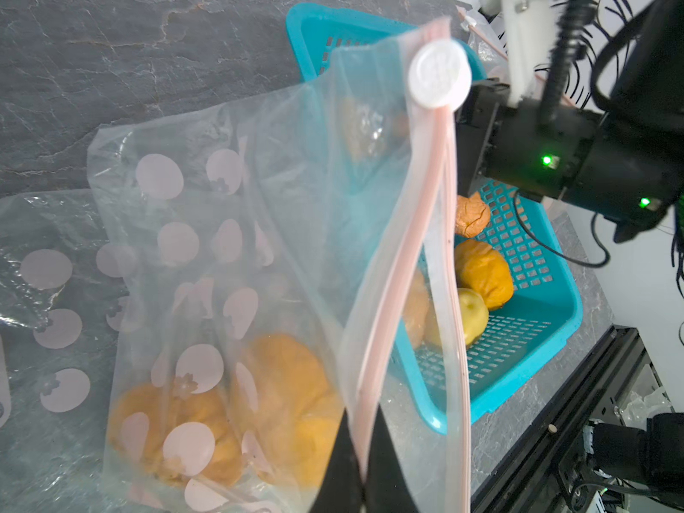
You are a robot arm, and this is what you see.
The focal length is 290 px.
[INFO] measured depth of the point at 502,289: 32.6 cm
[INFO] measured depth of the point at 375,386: 8.0 cm
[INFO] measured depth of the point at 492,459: 33.3 cm
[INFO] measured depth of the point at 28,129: 23.6 cm
